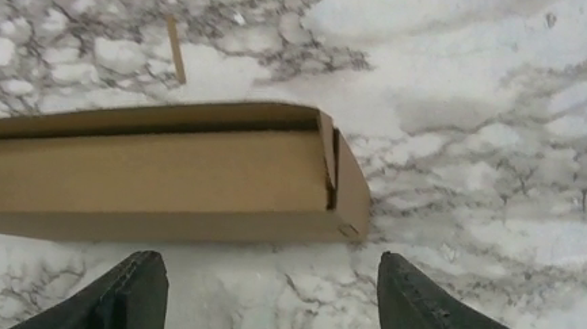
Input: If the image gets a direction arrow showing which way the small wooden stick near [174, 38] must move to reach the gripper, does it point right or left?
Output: right
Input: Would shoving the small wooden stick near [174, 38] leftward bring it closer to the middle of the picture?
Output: no
